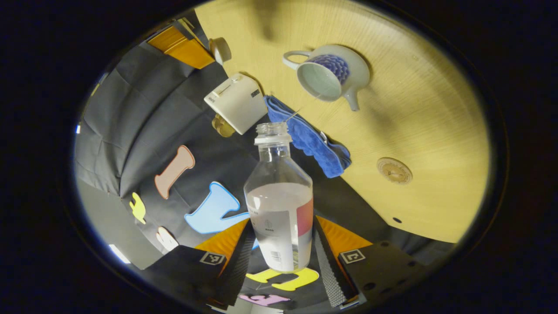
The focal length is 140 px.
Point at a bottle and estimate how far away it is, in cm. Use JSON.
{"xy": [277, 186], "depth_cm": 9.8}
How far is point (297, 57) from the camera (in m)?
0.201
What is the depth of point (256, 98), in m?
0.418
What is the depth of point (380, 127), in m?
0.176
